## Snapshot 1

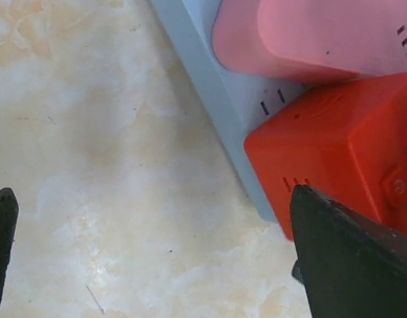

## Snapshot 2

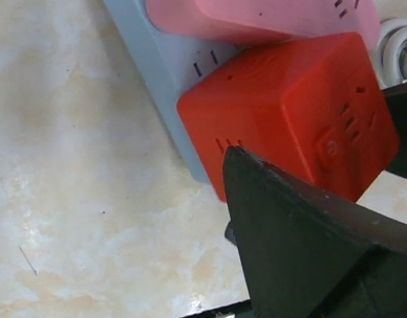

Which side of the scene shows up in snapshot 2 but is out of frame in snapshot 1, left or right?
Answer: Right
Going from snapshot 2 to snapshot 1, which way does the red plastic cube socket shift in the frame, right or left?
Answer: Right
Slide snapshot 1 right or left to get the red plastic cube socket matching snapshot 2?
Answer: Left
